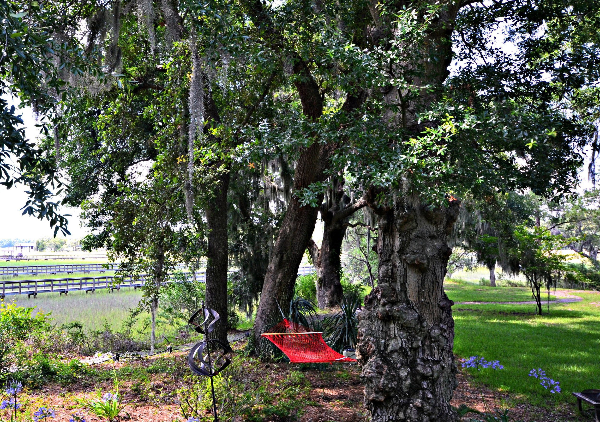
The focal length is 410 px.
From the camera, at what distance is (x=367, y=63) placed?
3.19m

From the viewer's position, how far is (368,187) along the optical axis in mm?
3590

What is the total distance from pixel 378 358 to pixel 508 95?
259 cm

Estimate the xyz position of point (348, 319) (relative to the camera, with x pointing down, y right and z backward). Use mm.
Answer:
(1614, 726, -6137)

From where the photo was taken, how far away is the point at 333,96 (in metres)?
8.33

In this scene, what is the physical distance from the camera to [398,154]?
3061 millimetres

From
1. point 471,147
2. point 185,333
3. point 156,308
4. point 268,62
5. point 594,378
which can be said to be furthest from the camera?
point 185,333

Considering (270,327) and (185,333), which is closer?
(270,327)

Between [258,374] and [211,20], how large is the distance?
382 centimetres

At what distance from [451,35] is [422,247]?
2.40m

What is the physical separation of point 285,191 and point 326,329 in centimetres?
421

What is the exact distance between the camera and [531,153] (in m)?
3.17

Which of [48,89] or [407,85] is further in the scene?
[48,89]

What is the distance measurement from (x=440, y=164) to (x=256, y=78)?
13.6 feet

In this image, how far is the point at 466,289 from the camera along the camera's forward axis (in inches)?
883

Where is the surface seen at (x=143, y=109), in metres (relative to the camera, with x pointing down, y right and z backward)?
(-1.79, -2.77, -7.26)

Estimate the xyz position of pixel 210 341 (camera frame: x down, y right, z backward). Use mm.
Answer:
(742, -510, -2328)

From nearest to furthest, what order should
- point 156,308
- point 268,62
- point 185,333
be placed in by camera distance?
point 268,62
point 156,308
point 185,333

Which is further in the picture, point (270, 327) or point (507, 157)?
point (270, 327)

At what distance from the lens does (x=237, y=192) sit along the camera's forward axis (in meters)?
9.56

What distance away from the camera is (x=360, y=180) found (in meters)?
3.41

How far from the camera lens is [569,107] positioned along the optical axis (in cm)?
568

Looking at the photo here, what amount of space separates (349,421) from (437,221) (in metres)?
1.97
